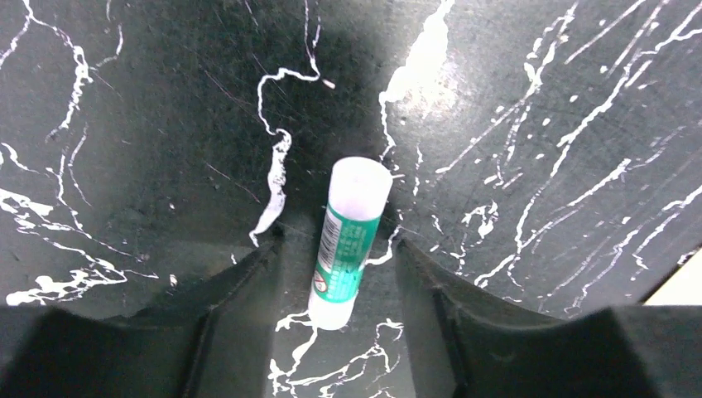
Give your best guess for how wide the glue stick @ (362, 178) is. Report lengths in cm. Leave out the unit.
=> 1.9
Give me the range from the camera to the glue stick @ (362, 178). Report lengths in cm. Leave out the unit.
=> 12.2
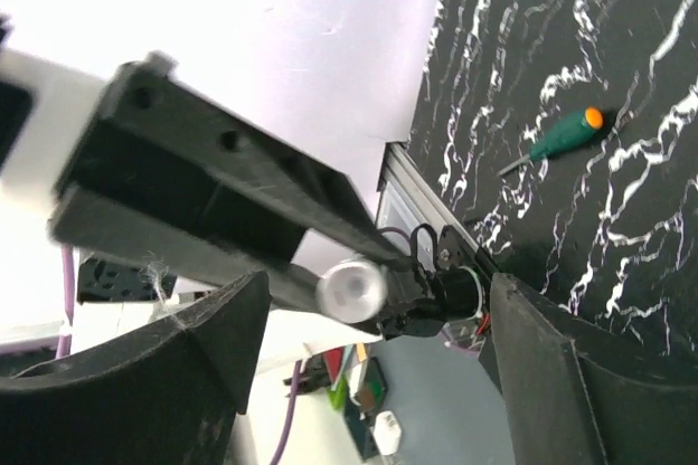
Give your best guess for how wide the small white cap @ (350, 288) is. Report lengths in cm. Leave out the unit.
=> 2.3
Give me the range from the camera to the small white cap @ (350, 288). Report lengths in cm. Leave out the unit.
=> 15.9
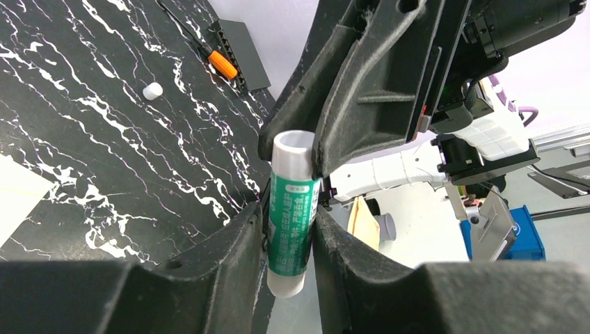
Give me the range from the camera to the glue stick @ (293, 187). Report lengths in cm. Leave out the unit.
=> 11.3
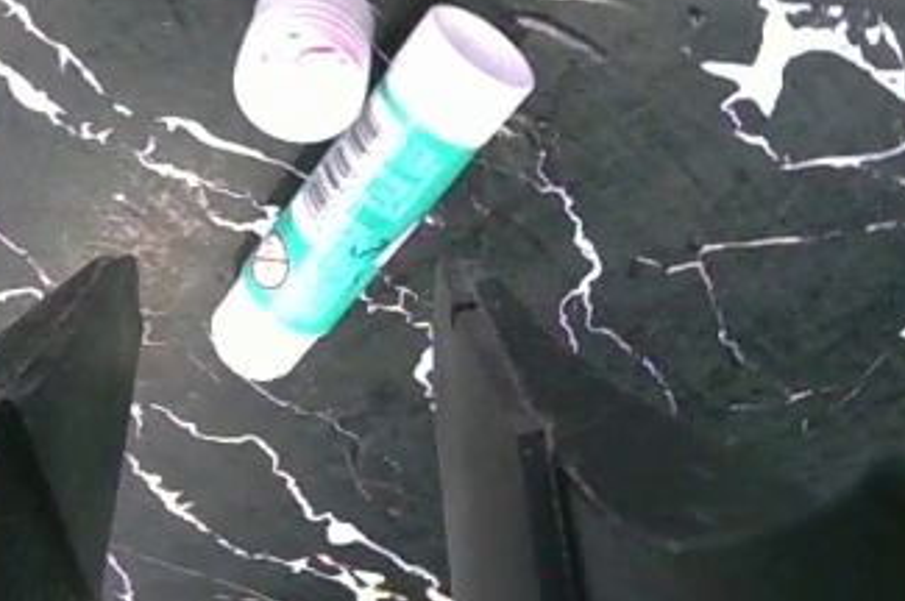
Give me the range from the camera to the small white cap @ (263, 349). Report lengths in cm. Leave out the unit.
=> 21.3
